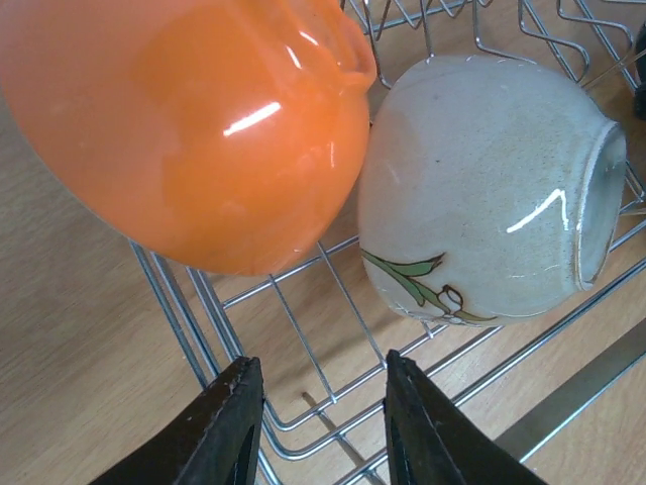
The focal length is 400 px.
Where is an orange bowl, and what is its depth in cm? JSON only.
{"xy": [202, 131], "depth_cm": 9.4}
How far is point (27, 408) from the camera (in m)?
0.177
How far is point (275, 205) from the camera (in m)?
0.107
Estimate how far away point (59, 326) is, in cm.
18.7
